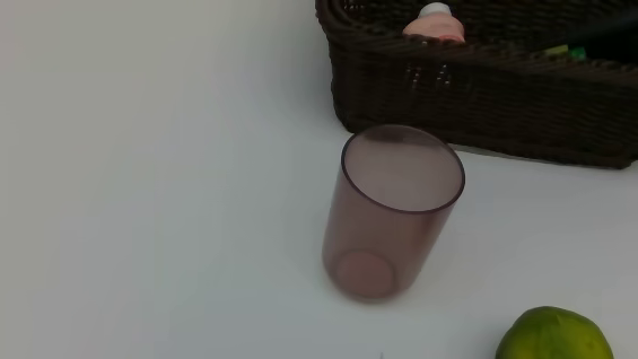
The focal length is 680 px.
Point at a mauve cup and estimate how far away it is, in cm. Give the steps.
Location: (401, 181)
Opposite edges: (375, 300), (411, 128)
Apparent span = sqrt((411 - 375)**2 + (300 - 128)**2) = 176 px
Actual span ~ 10.6 cm
Depth = focal length * actual span / apparent span = 680 * 10.6 / 176 = 41.0 cm
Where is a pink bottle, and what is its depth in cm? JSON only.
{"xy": [436, 22], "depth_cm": 53.5}
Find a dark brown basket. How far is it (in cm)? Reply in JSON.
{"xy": [491, 95], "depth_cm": 47.5}
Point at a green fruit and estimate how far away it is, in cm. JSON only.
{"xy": [553, 358], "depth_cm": 36.3}
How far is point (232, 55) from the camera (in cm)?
56.5
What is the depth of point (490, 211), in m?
0.496
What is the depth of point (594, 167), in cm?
53.3
